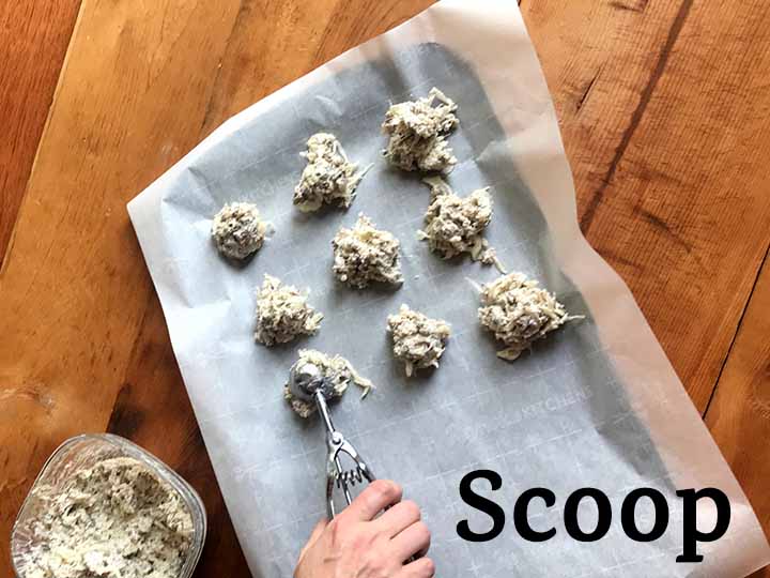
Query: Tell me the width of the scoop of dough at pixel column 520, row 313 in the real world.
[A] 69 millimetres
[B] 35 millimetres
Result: A
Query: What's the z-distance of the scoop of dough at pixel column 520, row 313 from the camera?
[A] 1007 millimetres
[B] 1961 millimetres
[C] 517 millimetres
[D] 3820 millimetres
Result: A
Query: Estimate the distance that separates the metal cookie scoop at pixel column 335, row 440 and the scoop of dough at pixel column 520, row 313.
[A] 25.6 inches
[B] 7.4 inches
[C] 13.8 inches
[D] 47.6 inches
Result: B
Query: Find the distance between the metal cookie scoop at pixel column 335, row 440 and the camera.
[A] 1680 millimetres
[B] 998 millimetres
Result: B
